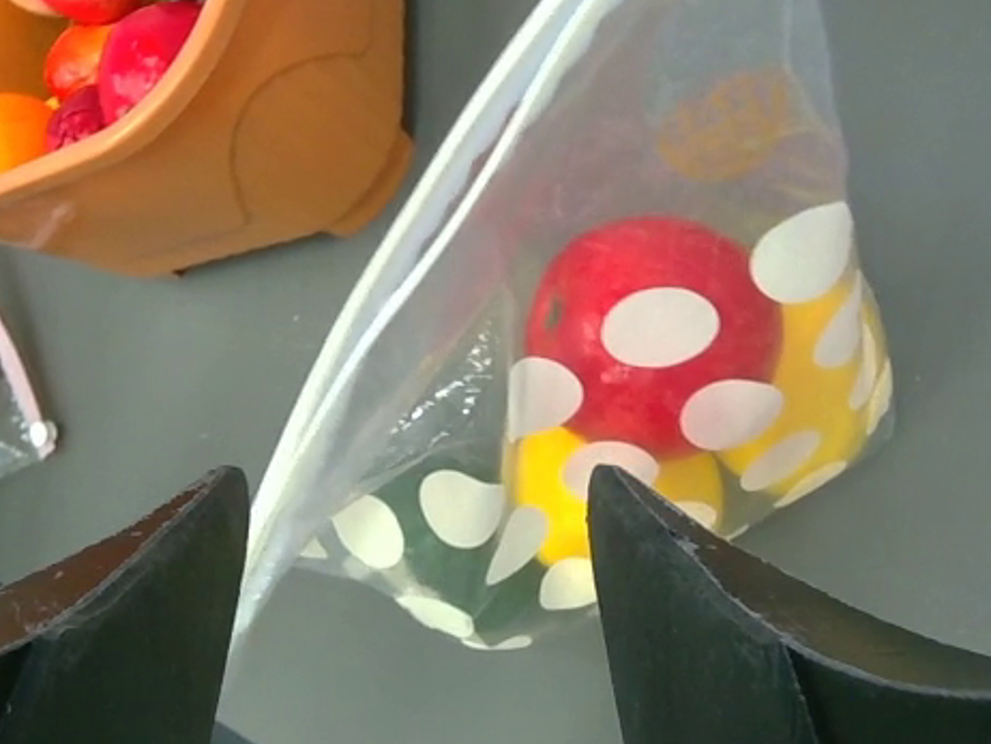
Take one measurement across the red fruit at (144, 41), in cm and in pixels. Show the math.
True span ≈ 5.4 cm
Edges: (103, 104), (172, 0)
Apparent span = √((172 - 103)² + (104 - 0)²) = 125 px
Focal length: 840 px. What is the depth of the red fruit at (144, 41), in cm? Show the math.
Depth = focal length × true span / apparent span = 840 × 5.4 / 125 = 36.3 cm
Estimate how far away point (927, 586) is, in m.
0.30
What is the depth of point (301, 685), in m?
0.44
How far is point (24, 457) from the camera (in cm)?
57.5
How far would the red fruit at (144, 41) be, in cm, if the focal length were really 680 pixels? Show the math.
Depth = focal length × true span / apparent span = 680 × 5.4 / 125 = 29.4 cm
